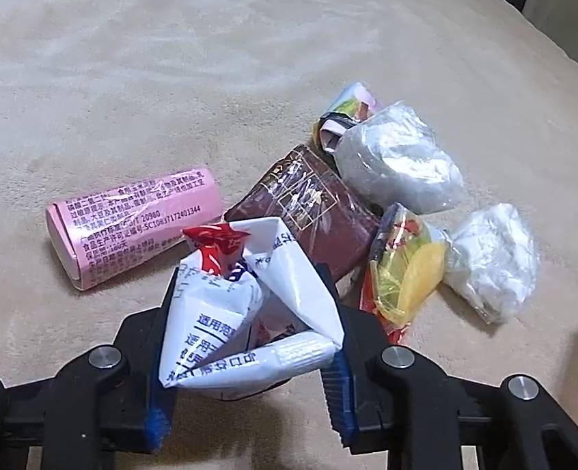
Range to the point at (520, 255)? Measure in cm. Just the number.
18.6
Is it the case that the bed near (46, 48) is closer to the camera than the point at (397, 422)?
no
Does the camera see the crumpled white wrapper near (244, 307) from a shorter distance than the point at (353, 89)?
yes
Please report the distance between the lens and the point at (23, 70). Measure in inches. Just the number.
7.7
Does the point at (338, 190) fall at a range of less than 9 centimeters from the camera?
no
